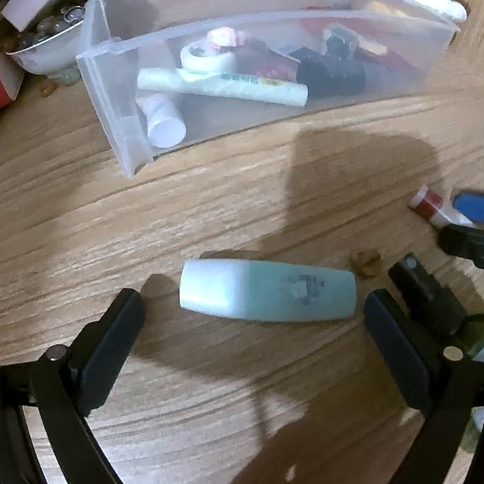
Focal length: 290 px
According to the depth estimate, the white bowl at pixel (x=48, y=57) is seventeen centimetres from the camera.
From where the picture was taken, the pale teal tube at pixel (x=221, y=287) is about eleven centimetres away.
